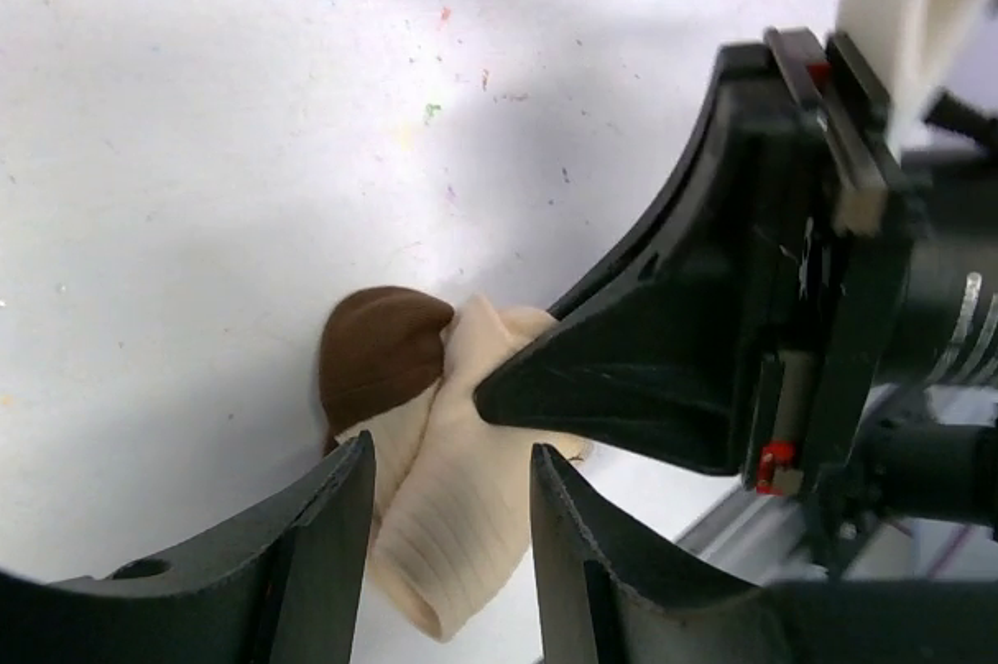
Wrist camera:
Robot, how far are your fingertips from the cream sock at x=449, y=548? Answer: Measured from the fingertips, the cream sock at x=449, y=548 is 5.3 cm away.
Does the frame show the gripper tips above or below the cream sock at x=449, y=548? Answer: In the frame, the gripper tips are above the cream sock at x=449, y=548.
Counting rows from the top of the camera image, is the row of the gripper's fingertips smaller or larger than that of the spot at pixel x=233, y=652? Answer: The row number is smaller for the gripper's fingertips.
